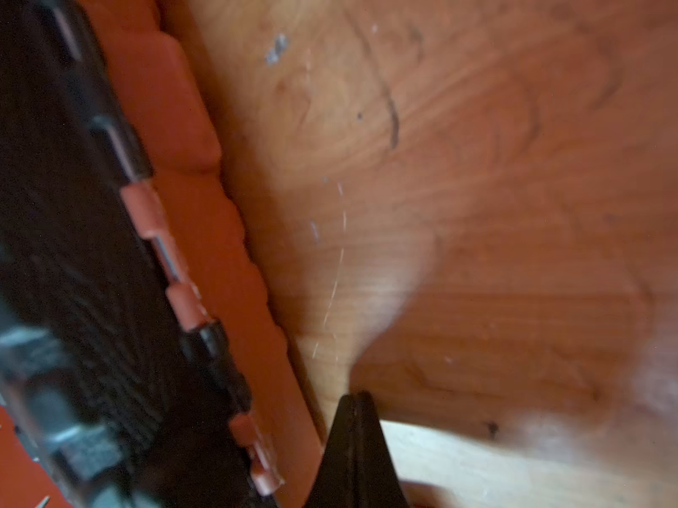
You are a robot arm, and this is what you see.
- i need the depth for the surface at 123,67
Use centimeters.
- 6.6 centimeters
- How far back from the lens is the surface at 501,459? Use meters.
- 0.076 meters
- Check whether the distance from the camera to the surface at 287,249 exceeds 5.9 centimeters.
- yes
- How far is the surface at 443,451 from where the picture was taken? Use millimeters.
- 87 millimeters
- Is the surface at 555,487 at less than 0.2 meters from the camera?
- yes
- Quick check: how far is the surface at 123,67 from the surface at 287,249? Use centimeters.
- 5.6 centimeters
